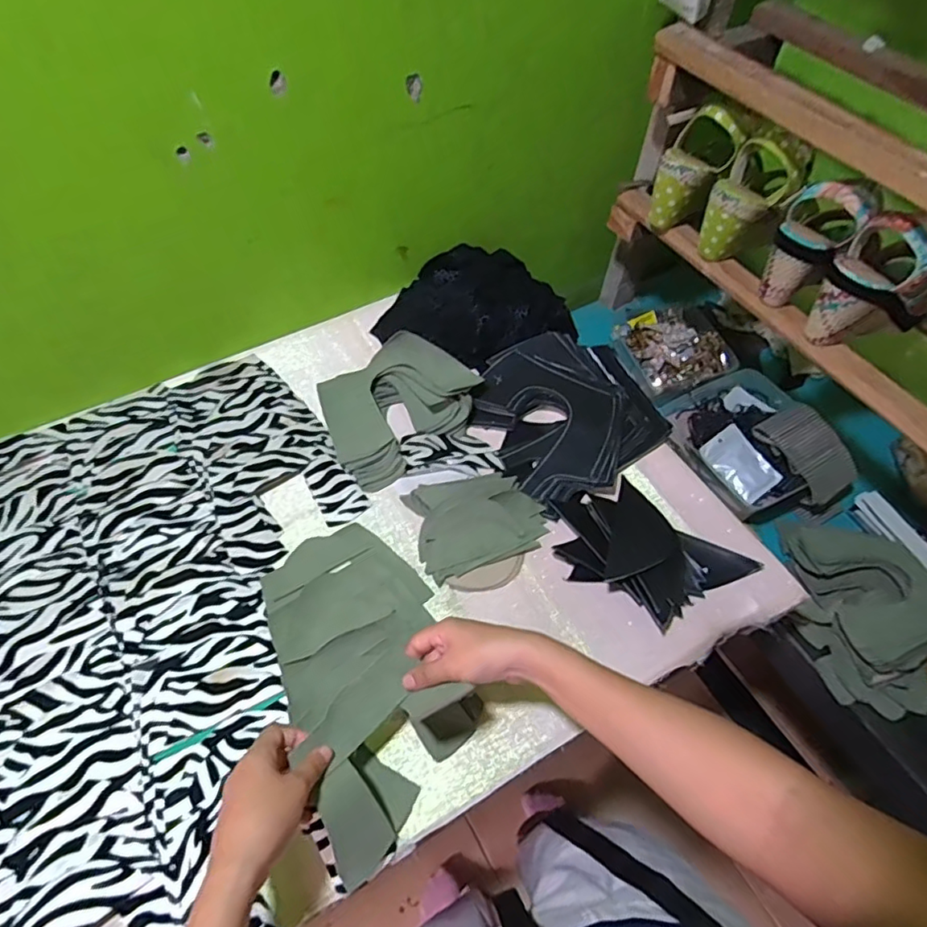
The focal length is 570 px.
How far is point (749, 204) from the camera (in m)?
0.645
